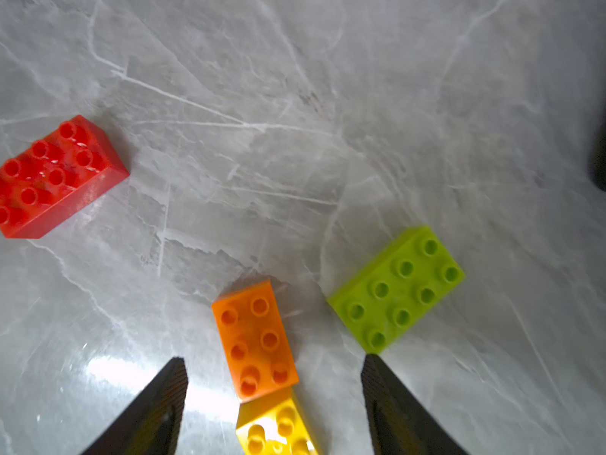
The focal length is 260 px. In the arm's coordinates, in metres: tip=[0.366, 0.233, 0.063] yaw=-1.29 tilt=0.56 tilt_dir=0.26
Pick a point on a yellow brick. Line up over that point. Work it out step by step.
Yellow brick: at (274, 432)
Where the gripper would land: (268, 343)
Gap right in the image ≈ 0.002 m
Gap up in the image ≈ -0.042 m
Image right, in the arm's axes = (cos(yaw), sin(yaw)) = (cos(-1.29), sin(-1.29)) = (0.277, -0.961)
Image up, in the arm's axes = (-sin(yaw), cos(yaw)) = (0.961, 0.277)
Move = gap right × image right + gap up × image up = 0.002 × (0.277, -0.961) + (-0.042) × (0.961, 0.277) = (-0.040, -0.014) m
Goal = tip + move = (0.366, 0.233) + (-0.040, -0.014) = (0.326, 0.219) m
Length of the move = √((-0.040)² + (-0.014)²) = 0.042 m
Already lined up (within 0.02 m)? 0.042 ≥ 0.02, so no
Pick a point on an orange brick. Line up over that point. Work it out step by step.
Orange brick: at (251, 327)
Where the gripper would land: (268, 343)
Gap right in the image ≈ -0.008 m
Gap up in the image ≈ 0.007 m
Image right, in the arm's axes = (cos(yaw), sin(yaw)) = (cos(-1.29), sin(-1.29)) = (0.277, -0.961)
Image up, in the arm's axes = (-sin(yaw), cos(yaw)) = (0.961, 0.277)
Move = gap right × image right + gap up × image up = -0.008 × (0.277, -0.961) + 0.007 × (0.961, 0.277) = (0.005, 0.010) m
Goal = tip + move = (0.366, 0.233) + (0.005, 0.010) = (0.371, 0.243) m
Length of the move = √(0.005² + 0.010²) = 0.011 m
Already lined up (within 0.02 m)? 0.011 < 0.02, so yes
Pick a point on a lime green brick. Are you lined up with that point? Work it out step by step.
Lime green brick: at (387, 297)
Where the gripper would land: (268, 343)
Gap right in the image ≈ 0.060 m
Gap up in the image ≈ 0.021 m
Image right, in the arm's axes = (cos(yaw), sin(yaw)) = (cos(-1.29), sin(-1.29)) = (0.277, -0.961)
Image up, in the arm's axes = (-sin(yaw), cos(yaw)) = (0.961, 0.277)
Move = gap right × image right + gap up × image up = 0.060 × (0.277, -0.961) + 0.021 × (0.961, 0.277) = (0.037, -0.052) m
Goal = tip + move = (0.366, 0.233) + (0.037, -0.052) = (0.403, 0.181) m
Length of the move = √(0.037² + (-0.052)²) = 0.064 m
Lined up (within 0.02 m)? 0.064 ≥ 0.02, so no
